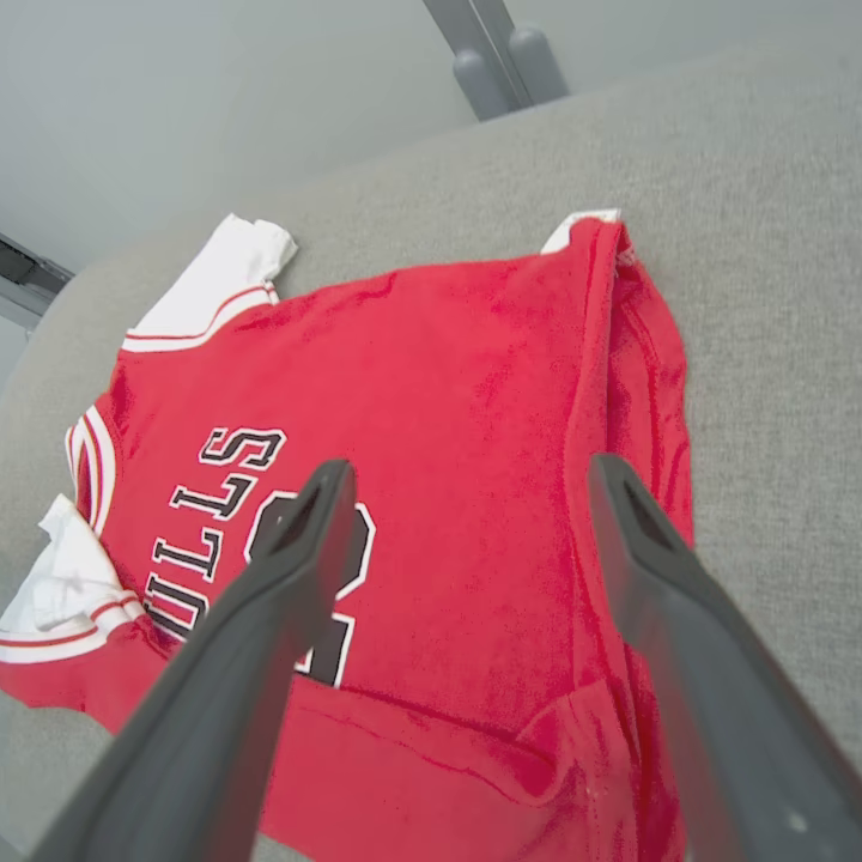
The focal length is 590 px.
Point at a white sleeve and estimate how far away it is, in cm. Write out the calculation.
Pixel: (224, 285)
Opposite edges: (176, 349), (278, 227)
Size in pixels = sqrt((278 - 176)^2 + (349 - 227)^2) = 159 px
Real size ≈ 11.4 cm
Depth = focal length * real size / size in pixels = 590 * 11.4 / 159 = 42.3 cm
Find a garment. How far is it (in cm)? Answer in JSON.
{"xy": [457, 375], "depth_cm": 27.8}
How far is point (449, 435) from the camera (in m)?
0.27
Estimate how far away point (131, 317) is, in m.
0.51
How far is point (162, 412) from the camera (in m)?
0.40
